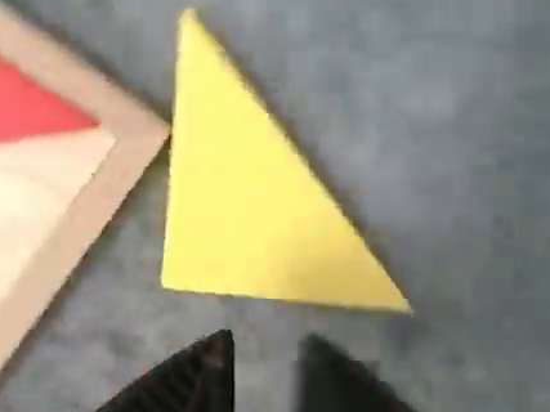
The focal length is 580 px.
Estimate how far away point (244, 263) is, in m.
0.156
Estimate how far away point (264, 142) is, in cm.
14.7
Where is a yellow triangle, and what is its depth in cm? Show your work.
Location: (256, 228)
Edges: (164, 258), (302, 157)
Span in the image = sqrt((302 - 164)^2 + (258 - 157)^2) = 171 px
Physical span: about 4.5 cm
Distance = focal length * physical span / span in the image = 580 * 4.5 / 171 = 15.3 cm
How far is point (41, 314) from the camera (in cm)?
16.0
